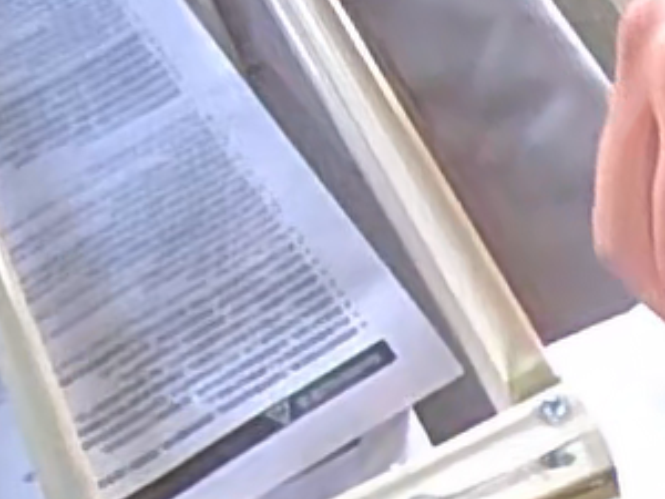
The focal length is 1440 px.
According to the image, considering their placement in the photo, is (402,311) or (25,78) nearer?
(402,311)

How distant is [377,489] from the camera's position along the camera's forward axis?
343mm

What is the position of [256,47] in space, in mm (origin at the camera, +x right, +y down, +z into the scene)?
(-25, -66, 481)

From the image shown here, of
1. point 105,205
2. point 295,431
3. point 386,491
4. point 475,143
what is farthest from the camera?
point 475,143

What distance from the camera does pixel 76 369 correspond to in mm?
400

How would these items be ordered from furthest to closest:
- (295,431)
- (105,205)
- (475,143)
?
1. (475,143)
2. (105,205)
3. (295,431)

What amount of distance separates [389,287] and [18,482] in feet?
0.371

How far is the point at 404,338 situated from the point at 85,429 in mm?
90

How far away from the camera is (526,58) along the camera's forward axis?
47.5 centimetres

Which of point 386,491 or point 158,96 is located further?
point 158,96

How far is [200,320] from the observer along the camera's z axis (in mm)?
404

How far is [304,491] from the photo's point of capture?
0.375 metres

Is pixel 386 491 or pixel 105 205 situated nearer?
pixel 386 491

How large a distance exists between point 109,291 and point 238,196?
0.047 meters

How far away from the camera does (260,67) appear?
0.479m

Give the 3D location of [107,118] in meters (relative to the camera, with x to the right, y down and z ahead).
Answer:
(-0.068, -0.039, 0.442)

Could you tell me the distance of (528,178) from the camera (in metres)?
0.463

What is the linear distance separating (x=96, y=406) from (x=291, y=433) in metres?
0.055

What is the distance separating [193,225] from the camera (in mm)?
419

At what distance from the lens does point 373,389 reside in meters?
0.388

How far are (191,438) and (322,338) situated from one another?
0.148ft

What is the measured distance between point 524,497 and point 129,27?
19.6 centimetres

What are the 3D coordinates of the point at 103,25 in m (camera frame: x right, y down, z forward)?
(-0.072, -0.070, 0.459)
